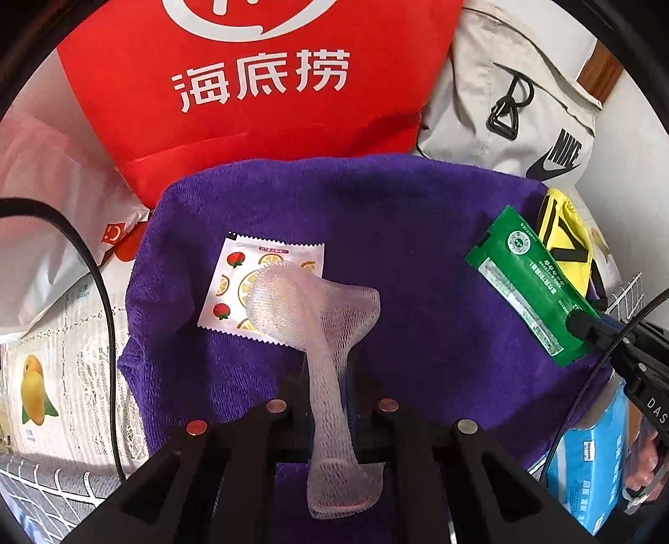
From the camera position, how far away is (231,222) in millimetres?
150

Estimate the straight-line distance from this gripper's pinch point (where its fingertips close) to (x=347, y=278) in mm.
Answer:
48

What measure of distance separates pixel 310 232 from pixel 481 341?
13.4cm

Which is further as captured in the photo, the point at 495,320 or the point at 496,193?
the point at 496,193

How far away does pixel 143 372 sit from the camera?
0.298ft

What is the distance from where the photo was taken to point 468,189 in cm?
17.5

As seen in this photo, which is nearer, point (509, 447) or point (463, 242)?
point (509, 447)

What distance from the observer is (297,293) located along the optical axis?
0.13m

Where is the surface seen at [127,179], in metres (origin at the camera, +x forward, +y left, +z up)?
(0.133, 0.149, 0.082)

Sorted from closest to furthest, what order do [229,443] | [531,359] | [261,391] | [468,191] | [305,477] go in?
1. [229,443]
2. [305,477]
3. [261,391]
4. [531,359]
5. [468,191]

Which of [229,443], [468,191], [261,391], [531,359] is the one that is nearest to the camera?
[229,443]

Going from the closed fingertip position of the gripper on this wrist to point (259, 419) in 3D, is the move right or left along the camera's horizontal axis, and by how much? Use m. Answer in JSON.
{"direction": "left", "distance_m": 0.022}

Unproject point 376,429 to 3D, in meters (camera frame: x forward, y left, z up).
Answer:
(0.071, -0.014, -0.044)

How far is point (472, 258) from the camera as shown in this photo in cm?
16.6

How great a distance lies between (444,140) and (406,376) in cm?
19.3

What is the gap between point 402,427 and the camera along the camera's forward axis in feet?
0.22

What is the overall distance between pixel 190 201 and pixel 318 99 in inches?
3.86

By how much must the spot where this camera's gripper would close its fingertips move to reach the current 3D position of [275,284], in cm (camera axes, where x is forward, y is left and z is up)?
(0.3, 2.8, 3.8)

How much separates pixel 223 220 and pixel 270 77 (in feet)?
0.30

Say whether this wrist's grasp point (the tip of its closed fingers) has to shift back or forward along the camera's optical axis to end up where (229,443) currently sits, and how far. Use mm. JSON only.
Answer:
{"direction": "back", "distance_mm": 65}

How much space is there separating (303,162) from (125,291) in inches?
5.98

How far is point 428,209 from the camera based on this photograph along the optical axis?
17.8cm

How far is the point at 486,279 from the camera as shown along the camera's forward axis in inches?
6.52

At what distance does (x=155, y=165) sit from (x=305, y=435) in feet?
0.59

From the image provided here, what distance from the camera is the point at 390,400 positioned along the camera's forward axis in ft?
0.27

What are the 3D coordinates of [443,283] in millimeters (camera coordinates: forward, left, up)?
(159, -75, 4)

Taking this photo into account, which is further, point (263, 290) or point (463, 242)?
point (463, 242)
